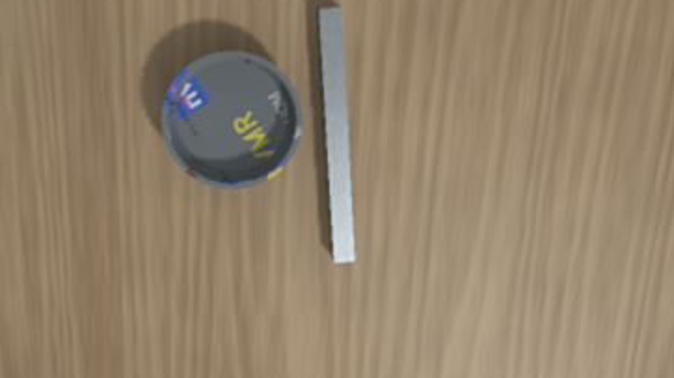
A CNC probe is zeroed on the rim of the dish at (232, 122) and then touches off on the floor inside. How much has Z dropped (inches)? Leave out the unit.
0.4
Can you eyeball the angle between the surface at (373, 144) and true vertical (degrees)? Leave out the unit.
90
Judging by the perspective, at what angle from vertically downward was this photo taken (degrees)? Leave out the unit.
19
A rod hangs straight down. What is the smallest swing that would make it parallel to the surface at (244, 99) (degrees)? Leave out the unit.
90
